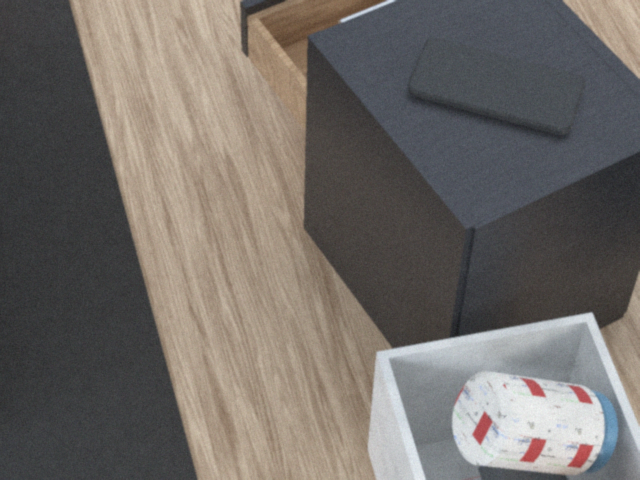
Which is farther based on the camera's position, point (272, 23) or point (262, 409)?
point (272, 23)

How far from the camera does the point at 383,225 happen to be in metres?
1.44

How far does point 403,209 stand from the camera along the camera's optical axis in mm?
1378

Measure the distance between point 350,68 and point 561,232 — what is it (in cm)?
24.1

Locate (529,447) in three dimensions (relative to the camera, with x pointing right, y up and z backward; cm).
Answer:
(17.2, -17.0, -125.3)

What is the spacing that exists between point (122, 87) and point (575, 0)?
22.11 inches

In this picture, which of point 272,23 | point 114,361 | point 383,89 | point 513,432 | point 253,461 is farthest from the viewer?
point 114,361

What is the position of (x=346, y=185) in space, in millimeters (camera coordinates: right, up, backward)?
(26, 53, -1478)

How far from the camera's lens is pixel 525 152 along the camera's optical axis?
1.33 meters

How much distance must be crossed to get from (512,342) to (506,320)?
0.07m

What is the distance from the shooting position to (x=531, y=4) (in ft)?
4.74

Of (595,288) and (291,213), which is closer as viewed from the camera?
(595,288)

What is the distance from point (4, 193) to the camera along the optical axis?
2487 millimetres

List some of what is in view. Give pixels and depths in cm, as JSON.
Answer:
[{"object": "jar", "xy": [533, 424], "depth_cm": 124.9}]

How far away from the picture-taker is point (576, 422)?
4.177ft

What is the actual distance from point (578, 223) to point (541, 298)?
102mm

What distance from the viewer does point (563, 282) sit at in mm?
1442

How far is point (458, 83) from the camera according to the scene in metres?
1.37
